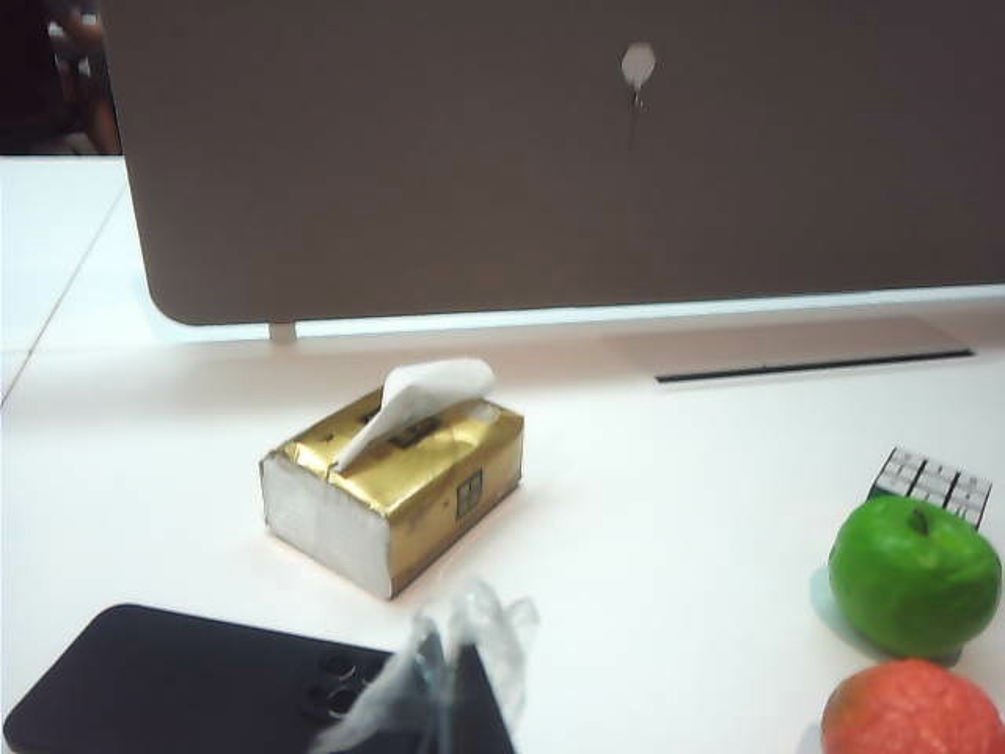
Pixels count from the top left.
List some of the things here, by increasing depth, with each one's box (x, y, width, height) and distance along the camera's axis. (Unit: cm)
red fruit: [821, 660, 184, 94], 27.5 cm
black smartphone: [3, 605, 426, 149], 32.4 cm
green apple: [829, 495, 173, 163], 35.3 cm
gold tissue pack: [261, 390, 262, 208], 36.7 cm
gray desk divider panel: [104, 0, 901, 324], 56.7 cm

